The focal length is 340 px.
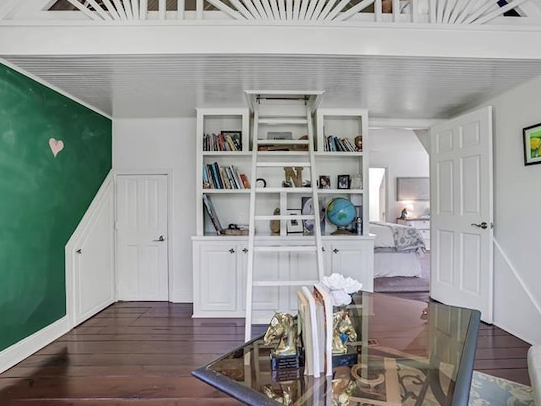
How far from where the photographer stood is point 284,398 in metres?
1.06

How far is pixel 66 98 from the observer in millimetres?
3200

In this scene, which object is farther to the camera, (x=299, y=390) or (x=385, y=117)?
(x=385, y=117)

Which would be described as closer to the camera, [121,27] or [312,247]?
[121,27]

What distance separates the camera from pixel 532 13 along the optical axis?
2.32 metres

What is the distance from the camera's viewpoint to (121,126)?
13.4ft

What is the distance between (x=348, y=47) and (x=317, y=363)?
1.98 m

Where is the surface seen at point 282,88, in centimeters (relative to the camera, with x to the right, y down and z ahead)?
(11, -100, 297)

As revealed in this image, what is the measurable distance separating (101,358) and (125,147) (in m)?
2.41

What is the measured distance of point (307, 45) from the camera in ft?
7.43

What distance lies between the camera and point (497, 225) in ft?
10.2

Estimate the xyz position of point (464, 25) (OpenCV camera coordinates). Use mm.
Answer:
(1329, -1214, 2265)

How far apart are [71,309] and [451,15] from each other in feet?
13.1

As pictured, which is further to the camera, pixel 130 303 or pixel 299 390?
pixel 130 303

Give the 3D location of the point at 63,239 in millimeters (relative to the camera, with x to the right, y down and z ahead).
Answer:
(-1882, 334, 3149)

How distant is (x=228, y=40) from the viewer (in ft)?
7.45

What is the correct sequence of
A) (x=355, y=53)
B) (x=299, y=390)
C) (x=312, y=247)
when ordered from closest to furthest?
(x=299, y=390)
(x=355, y=53)
(x=312, y=247)

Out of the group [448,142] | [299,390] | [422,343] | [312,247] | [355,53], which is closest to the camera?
[299,390]

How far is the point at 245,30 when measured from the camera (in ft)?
7.41

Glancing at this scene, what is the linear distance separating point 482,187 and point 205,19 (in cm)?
281

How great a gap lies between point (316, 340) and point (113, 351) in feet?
7.18

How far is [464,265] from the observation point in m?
3.37

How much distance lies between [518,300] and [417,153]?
5921 mm
